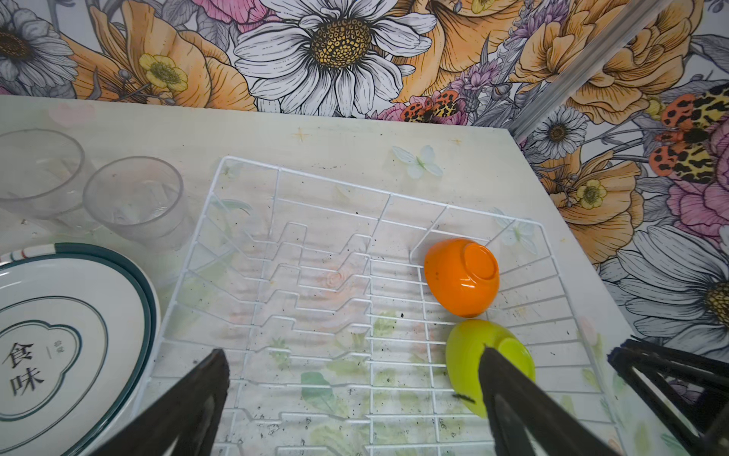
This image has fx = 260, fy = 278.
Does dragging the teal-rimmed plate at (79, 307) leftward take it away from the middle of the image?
yes

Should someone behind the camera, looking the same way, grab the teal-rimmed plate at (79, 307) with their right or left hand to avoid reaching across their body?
left

